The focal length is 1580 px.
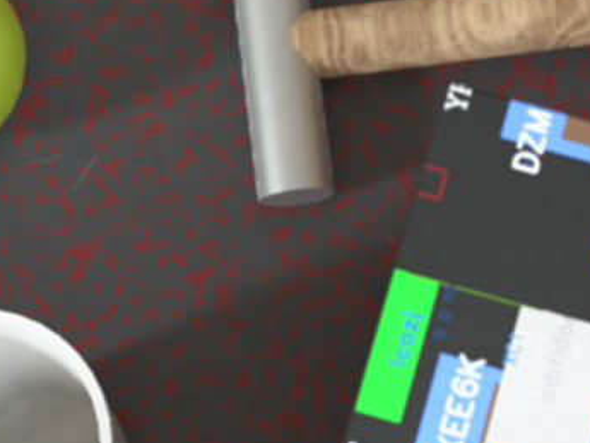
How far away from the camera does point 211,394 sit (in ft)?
1.839

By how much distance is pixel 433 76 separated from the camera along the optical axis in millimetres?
579

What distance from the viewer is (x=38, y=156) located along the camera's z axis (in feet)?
1.904

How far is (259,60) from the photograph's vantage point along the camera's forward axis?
55.8 centimetres

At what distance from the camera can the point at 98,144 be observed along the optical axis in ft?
1.903

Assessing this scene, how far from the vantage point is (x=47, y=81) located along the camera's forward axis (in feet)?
1.921
